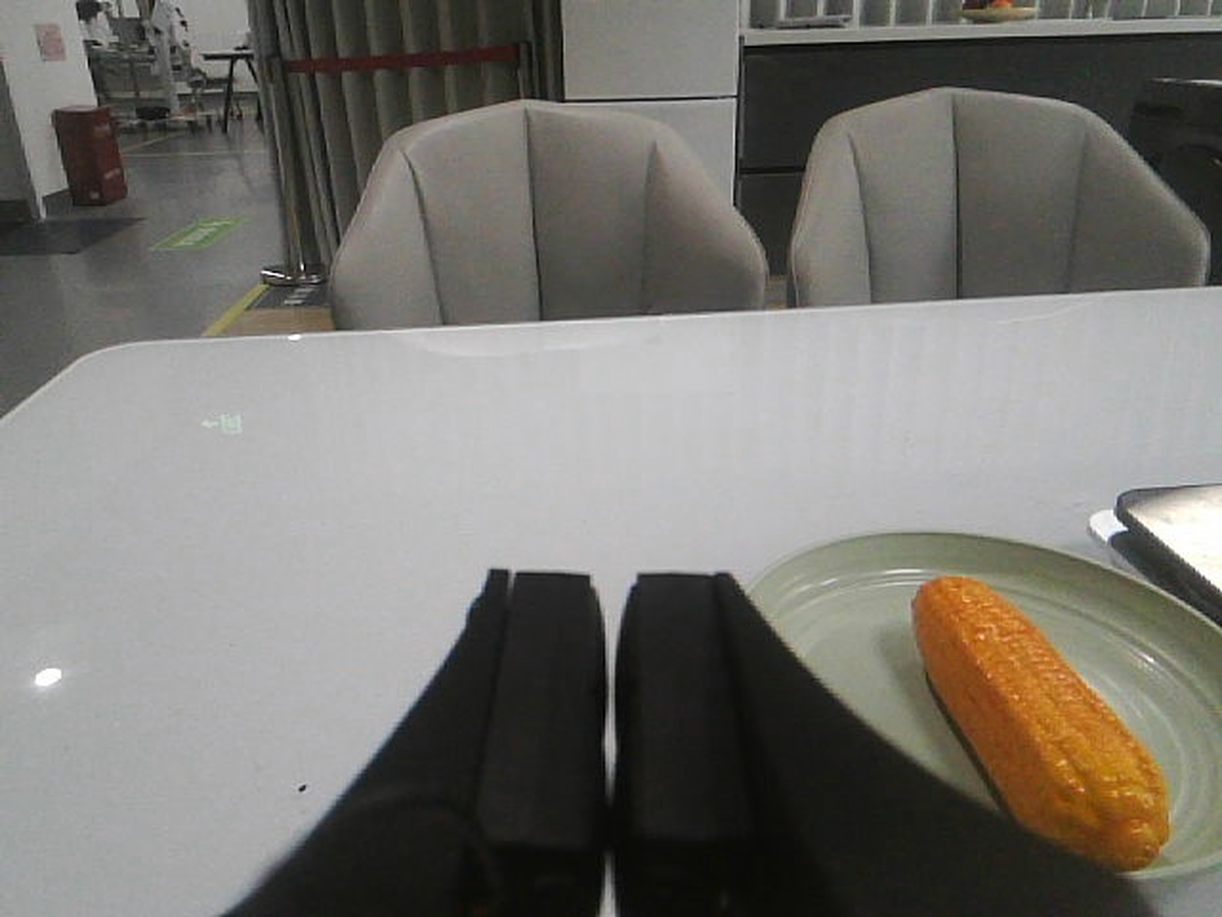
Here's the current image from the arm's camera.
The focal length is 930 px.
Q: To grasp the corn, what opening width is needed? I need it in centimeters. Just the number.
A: 4.5
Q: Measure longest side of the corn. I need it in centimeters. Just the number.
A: 12.3
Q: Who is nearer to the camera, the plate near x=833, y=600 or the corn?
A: corn
